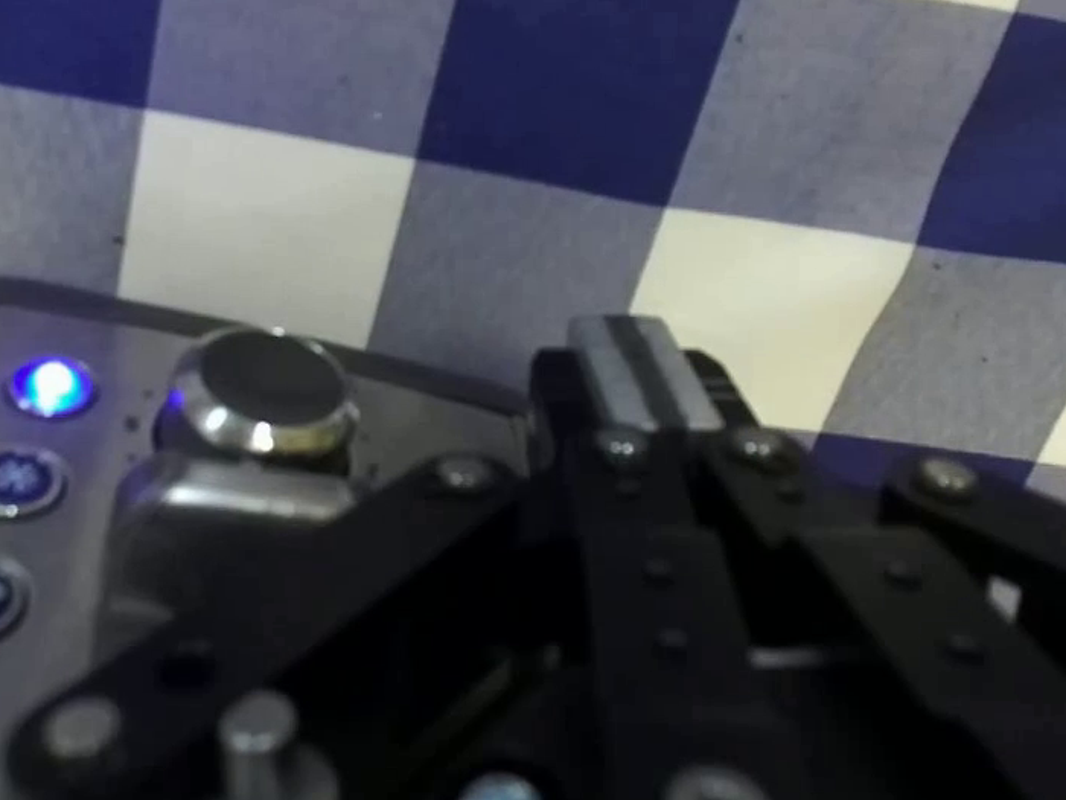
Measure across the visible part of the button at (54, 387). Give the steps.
Actual size ≈ 1.0 cm
Edge pixels: (9, 387), (93, 387)
Size in pixels = 93 − 9 = 84 px
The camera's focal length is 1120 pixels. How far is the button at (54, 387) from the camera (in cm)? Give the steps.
Depth = focal length × actual size / size in pixels = 1120 × 1.0 / 84 = 13.3 cm
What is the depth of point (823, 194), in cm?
19.4
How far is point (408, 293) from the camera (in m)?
0.20
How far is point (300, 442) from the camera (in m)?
0.13
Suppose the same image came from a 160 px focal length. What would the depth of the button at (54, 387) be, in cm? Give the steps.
Depth = focal length × actual size / size in pixels = 160 × 1.0 / 84 = 1.9 cm
